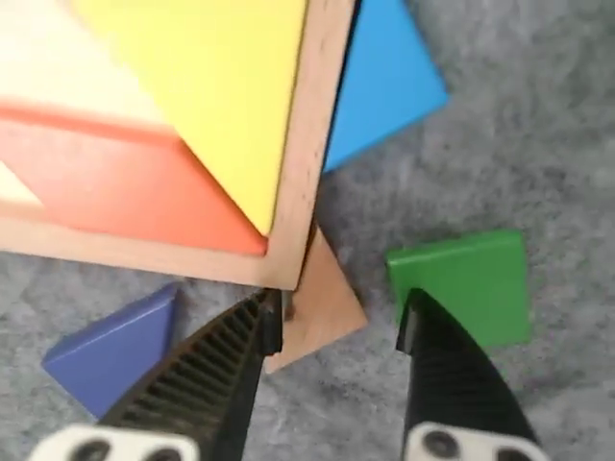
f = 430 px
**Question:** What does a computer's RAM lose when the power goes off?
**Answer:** The data stored in it

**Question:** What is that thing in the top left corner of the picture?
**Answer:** A wooden tray with colourful puzzle pieces

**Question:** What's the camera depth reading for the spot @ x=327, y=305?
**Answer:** 11.9 cm.

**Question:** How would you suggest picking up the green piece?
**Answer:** Close the fingers gently on two opposite sides of it, then lift straight up.

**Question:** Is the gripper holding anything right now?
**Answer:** No, its two black fingers are open with nothing clearly gripped between them.

